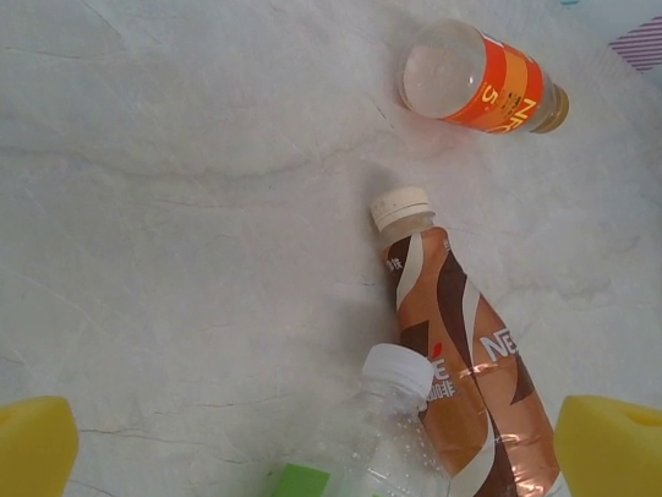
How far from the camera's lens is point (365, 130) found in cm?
29.8

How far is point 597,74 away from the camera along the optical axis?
21.13 inches

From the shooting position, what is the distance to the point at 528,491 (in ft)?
0.717

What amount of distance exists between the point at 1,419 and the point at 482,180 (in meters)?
0.337

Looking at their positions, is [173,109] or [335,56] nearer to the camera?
[173,109]

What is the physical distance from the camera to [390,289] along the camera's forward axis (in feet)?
0.918

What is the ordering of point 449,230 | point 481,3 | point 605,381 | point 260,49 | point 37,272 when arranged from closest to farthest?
point 37,272, point 260,49, point 449,230, point 605,381, point 481,3

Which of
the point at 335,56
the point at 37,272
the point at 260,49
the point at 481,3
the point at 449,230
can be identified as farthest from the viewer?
the point at 481,3

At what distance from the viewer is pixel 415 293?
251 millimetres

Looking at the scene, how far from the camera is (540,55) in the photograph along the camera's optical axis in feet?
1.522

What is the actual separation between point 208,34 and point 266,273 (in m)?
0.128

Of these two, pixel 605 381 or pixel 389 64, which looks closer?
pixel 389 64

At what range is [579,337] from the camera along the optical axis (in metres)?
0.389

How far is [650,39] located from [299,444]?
63.9 centimetres

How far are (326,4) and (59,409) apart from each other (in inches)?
11.38

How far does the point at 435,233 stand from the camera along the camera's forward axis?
0.257 m

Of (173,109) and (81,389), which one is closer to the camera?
(81,389)

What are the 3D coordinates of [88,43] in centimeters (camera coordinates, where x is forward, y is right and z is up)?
(20.6, -10.8, 9.1)

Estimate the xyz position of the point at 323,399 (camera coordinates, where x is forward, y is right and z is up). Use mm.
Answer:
(237, -4, -74)

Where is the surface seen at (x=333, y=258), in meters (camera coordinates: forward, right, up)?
(0.260, 0.001, -0.006)

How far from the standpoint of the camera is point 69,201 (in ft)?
0.616

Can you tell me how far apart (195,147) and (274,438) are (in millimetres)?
140

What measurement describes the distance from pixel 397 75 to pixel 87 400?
26.9cm
